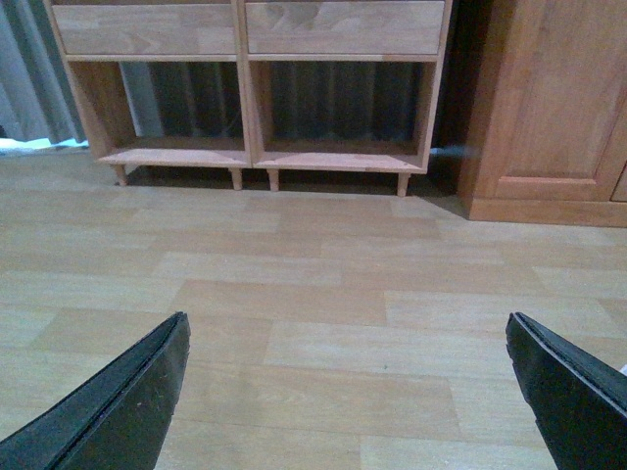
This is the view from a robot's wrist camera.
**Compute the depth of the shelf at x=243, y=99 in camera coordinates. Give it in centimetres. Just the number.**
118.3

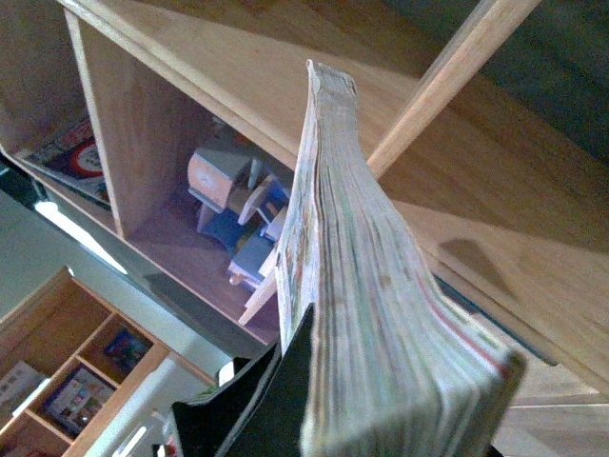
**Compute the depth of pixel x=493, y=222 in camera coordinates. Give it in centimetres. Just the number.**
39.9

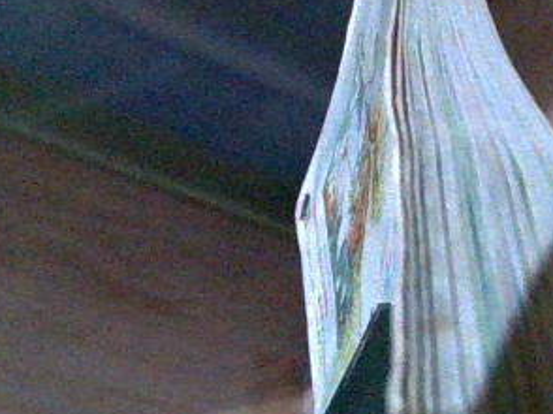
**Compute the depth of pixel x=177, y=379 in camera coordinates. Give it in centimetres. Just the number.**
47.3

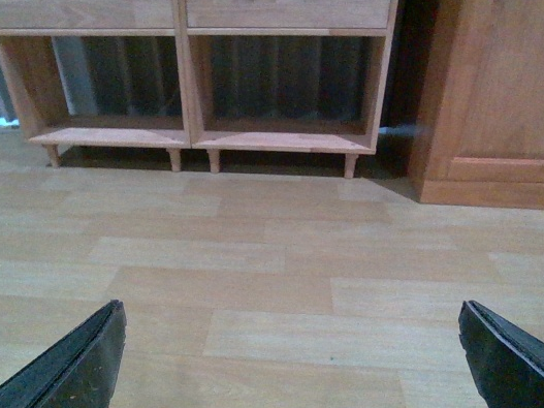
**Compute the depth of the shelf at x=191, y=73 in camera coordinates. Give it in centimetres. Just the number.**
121.9

